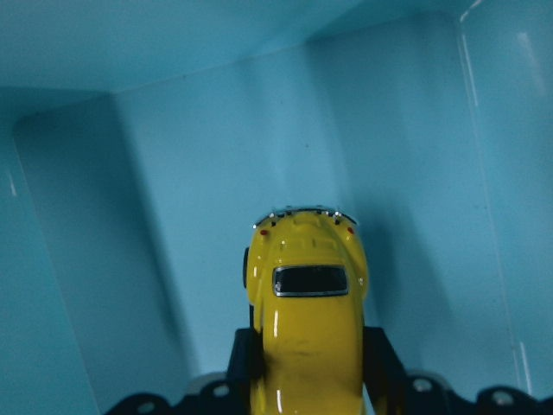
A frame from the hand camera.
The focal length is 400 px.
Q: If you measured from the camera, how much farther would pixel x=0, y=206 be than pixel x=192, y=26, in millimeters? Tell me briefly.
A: 44 mm.
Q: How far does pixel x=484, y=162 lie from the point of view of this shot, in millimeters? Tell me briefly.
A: Maybe 192 mm.
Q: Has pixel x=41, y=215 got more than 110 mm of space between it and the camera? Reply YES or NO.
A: YES
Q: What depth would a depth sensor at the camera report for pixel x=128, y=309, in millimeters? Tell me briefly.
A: Around 206 mm.
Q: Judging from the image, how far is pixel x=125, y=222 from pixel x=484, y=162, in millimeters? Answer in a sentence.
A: I'd say 179 mm.
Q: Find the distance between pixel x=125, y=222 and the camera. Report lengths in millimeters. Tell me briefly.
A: Looks like 201 mm.
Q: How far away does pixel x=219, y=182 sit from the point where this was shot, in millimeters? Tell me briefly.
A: Estimated at 198 mm.
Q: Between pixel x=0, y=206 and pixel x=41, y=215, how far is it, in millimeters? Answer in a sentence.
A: It's about 19 mm.
